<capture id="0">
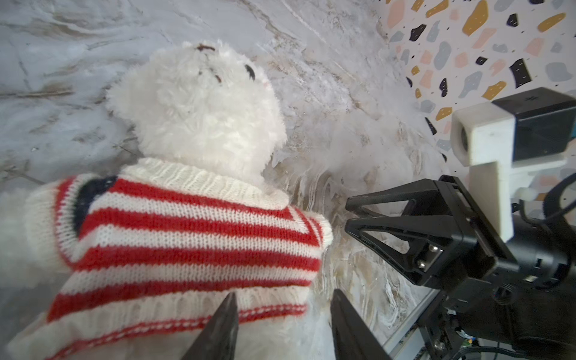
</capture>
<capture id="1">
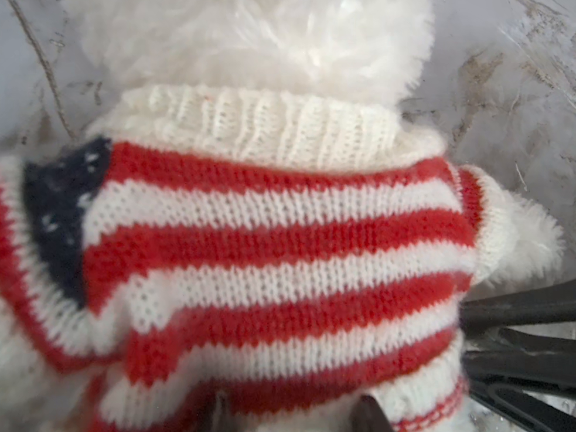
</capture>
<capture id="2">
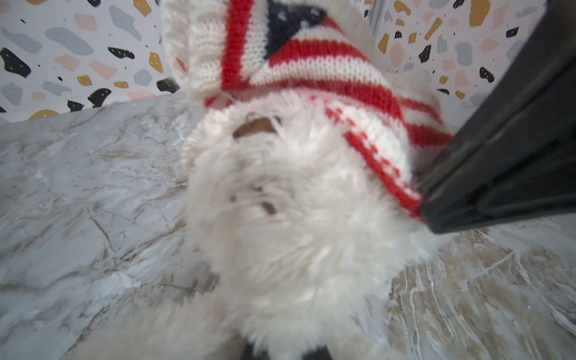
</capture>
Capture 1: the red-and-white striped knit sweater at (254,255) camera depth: 8.9cm
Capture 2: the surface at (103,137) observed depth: 36.6cm
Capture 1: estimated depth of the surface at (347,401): 9.4cm
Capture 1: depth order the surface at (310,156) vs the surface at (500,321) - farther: the surface at (500,321)
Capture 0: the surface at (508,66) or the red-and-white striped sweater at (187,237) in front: the red-and-white striped sweater at (187,237)
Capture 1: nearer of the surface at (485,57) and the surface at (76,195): the surface at (76,195)
